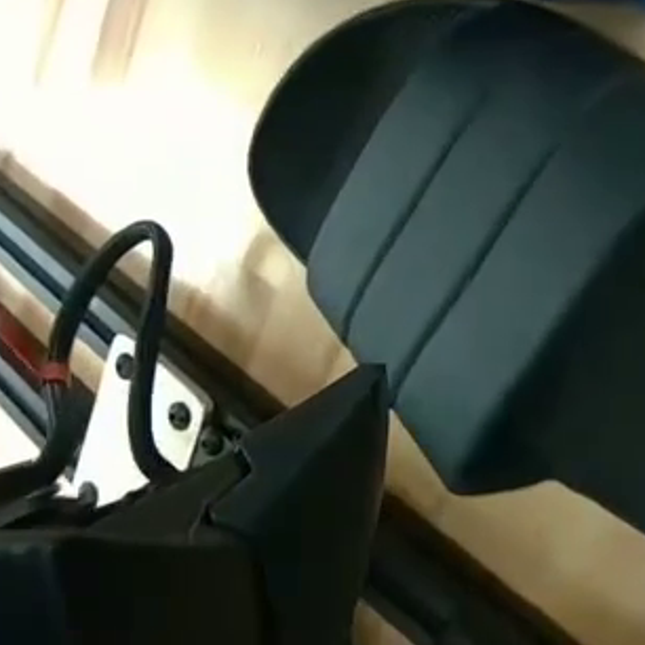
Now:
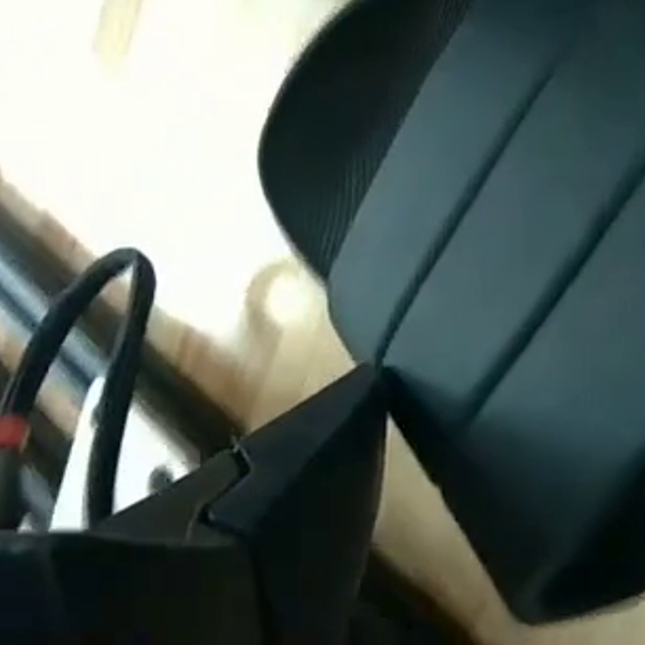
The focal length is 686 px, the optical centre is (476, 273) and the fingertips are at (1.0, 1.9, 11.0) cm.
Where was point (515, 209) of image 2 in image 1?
[439, 220]
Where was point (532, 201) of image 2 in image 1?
[451, 213]
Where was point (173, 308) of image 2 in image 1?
[180, 273]
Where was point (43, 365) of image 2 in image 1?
[74, 323]
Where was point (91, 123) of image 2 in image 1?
[99, 114]
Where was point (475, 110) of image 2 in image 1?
[417, 141]
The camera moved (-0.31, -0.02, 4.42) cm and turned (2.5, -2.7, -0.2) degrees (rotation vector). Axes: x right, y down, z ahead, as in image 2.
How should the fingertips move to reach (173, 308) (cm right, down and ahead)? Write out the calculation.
In image 1: (180, 273)
Lens distortion: small
Without the rotation = (180, 273) rotated by (-2.5, 2.7, 0.2) degrees = (217, 302)
Shift in x = 217 - 173 = 44 px
Pixels from centre = 217 - 476 = -259 px
Depth = (focal length * move right - pixels from centre * move ahead) / shift = (686 * (-0.31) - (-259) * 4.42) / 44 = (-212.66 - (-1144.78)) / 44 = 932.12 / 44 = 21.2 cm
Right of the camera = (x - centre x) * depth / focal length = (173 - 476) * 21.2 / 686 = -9.4 cm
Down from the camera = (y - centre y) * depth / focal length = (308 - 273) * 21.2 / 686 = 1.1 cm
Offset = (right, down, depth) - fingertips = (-9.4, 1.1, 21.2) - (1.0, 1.9, 11.0) = (-10.4, -0.8, 10.2) cm
If I closed now, would that point be between the fingertips? no
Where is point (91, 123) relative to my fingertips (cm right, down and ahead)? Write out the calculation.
In image 1: (99, 114)
Lens distortion: small
Without the rotation = (99, 114) rotated by (-2.5, 2.7, 0.2) degrees = (144, 147)
Shift in x = 144 - 91 = 53 px
Pixels from centre = 144 - 476 = -332 px
Depth = (focal length * move right - pixels from centre * move ahead) / shift = (686 * (-0.31) - (-332) * 4.42) / 53 = (-212.66 - (-1467.44)) / 53 = 1254.78 / 53 = 23.7 cm
Right of the camera ~ -13.4 cm
Down from the camera ~ -5.3 cm
Offset = (right, down, depth) - fingertips = (-13.4, -5.3, 23.7) - (1.0, 1.9, 11.0) = (-14.4, -7.2, 12.7) cm
If I closed now, would that point be between the fingertips? no
